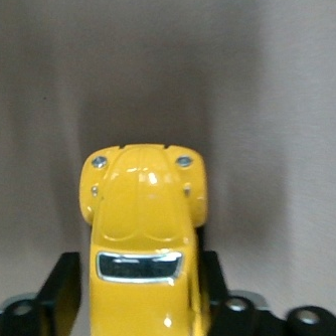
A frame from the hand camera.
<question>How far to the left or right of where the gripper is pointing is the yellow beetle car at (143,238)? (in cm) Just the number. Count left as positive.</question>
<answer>-0.3</answer>
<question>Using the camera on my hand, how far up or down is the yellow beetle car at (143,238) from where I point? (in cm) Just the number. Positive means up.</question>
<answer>+2.5</answer>
